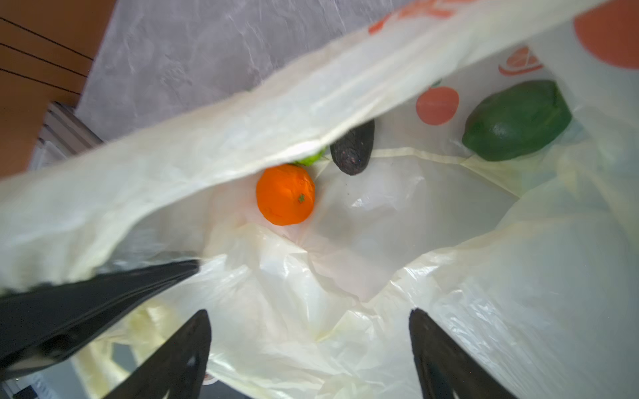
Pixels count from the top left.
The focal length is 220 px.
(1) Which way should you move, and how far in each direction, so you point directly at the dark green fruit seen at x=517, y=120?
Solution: Right: 178 millimetres, up: 53 millimetres.
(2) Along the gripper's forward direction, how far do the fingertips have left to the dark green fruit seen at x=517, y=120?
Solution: 135 millimetres.
